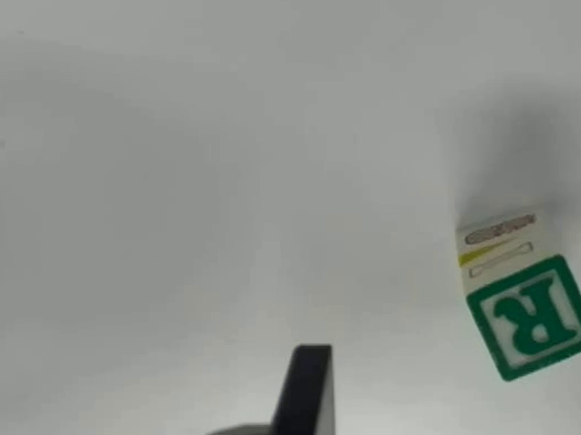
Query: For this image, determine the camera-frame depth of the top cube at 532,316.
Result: 213 millimeters
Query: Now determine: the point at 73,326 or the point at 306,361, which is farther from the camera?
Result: The point at 73,326
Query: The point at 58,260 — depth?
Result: 308 millimeters
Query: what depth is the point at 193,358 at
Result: 309 millimeters
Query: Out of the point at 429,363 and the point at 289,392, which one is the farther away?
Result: The point at 429,363
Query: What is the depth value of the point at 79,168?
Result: 297 millimeters
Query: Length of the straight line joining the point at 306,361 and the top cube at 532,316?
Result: 91 millimeters
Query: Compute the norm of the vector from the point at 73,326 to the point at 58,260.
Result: 26 millimeters
